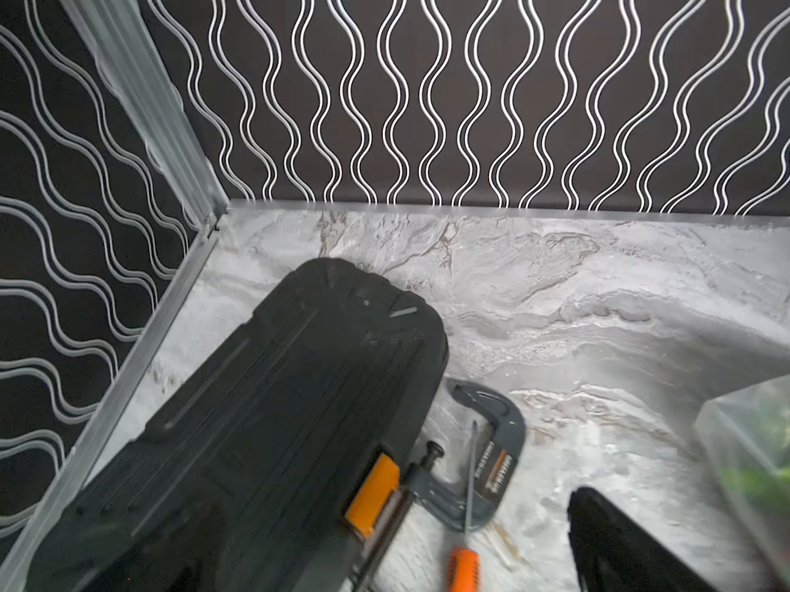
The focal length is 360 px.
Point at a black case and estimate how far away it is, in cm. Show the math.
Pixel: (253, 421)
Opposite edges: (145, 429), (355, 561)
Apparent size = √((355 − 145)² + (561 − 429)²) = 248 px
Actual size ≈ 14.2 cm
Distance = focal length × actual size ÷ apparent size = 360 × 14.2 ÷ 248 = 20.6 cm
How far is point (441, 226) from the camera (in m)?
0.409
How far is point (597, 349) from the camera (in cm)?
30.8
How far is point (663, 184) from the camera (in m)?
0.410
